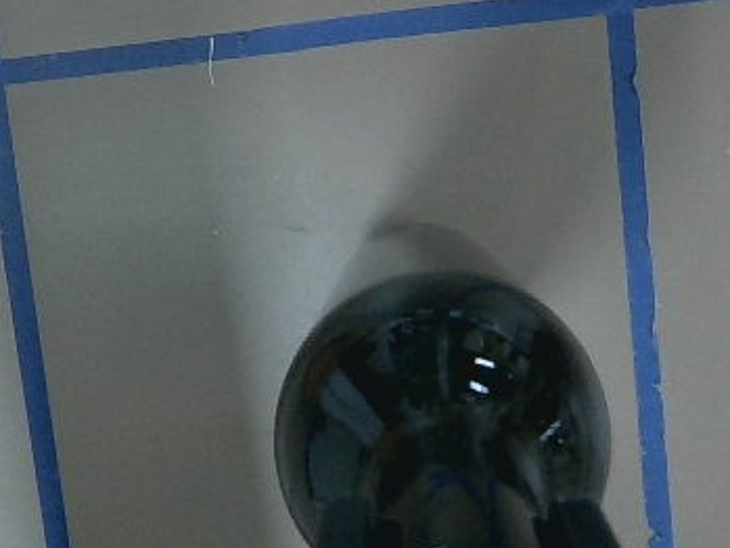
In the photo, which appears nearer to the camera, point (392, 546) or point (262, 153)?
point (392, 546)

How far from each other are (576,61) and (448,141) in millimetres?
56

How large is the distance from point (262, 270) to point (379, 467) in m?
0.19

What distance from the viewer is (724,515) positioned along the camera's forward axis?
0.38m

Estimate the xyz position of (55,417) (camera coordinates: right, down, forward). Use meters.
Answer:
(-0.124, 0.057, 0.397)

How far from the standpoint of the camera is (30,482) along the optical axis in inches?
15.85

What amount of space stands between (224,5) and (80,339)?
14.3 centimetres

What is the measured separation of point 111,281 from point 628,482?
0.22m

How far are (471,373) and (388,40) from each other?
0.612ft

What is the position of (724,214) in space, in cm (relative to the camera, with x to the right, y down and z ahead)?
(13.6, -2.2, 36.1)

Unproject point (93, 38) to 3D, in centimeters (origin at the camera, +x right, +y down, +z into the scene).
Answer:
(-10.4, -9.0, 36.7)

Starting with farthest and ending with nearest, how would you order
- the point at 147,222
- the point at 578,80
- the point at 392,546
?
the point at 147,222 > the point at 578,80 > the point at 392,546

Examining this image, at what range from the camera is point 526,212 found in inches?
14.44

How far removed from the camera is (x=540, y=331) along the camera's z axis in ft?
0.73

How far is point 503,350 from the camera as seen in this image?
21.5 centimetres

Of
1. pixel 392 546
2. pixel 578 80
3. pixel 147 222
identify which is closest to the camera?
pixel 392 546

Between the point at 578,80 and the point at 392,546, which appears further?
the point at 578,80

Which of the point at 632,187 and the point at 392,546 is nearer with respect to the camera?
the point at 392,546

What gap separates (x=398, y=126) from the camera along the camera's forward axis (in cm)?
36.4

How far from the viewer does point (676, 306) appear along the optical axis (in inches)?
14.53

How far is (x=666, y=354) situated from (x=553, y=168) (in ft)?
0.28

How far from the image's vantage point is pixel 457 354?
0.21 m

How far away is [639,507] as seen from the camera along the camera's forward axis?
0.39 meters
